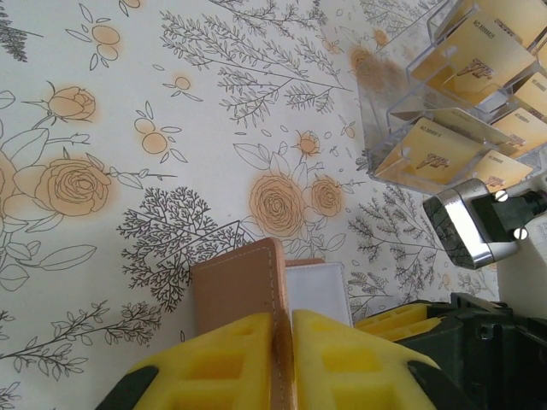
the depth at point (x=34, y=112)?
about 14.2 centimetres
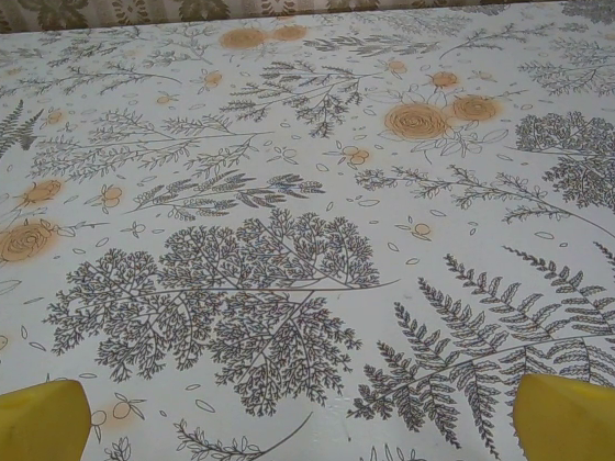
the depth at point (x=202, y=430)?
about 15.8 centimetres
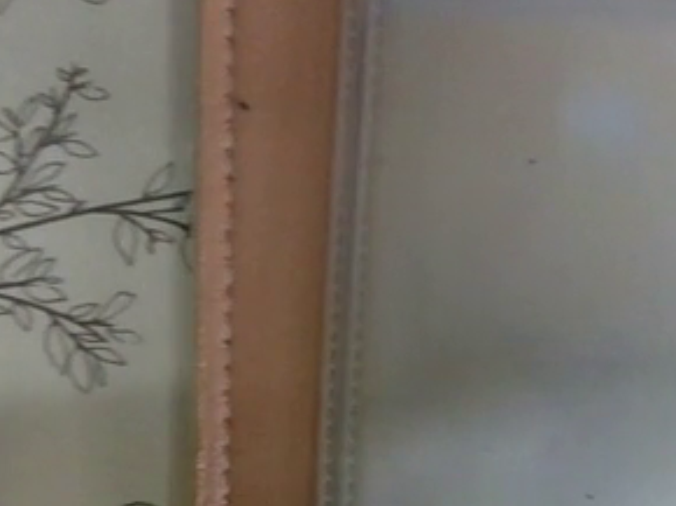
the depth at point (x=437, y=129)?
about 10.2 centimetres
